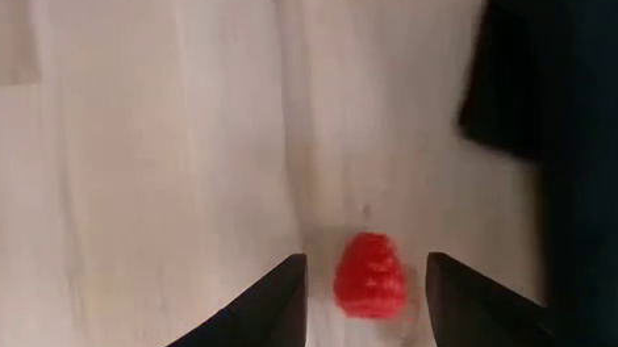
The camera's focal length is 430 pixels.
The forward offset of the red berry from the gripper's fingertips along the gripper's pointing direction is 0.02 m.
To point straight at the red berry, the robot's hand shifts in its camera picture down.
